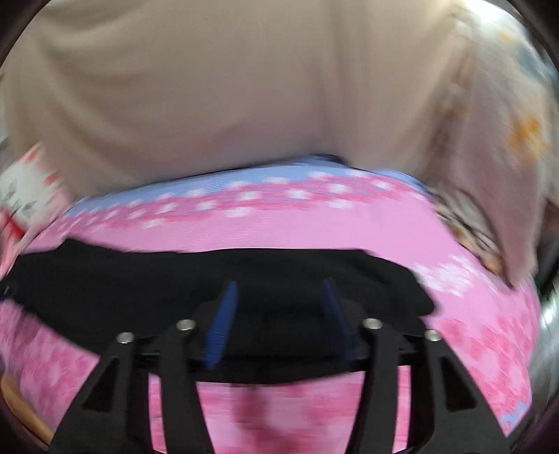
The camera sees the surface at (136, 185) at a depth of 56.9 cm.
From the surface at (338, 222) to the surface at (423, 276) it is 17.9 cm.
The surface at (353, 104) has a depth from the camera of 40.8 cm.
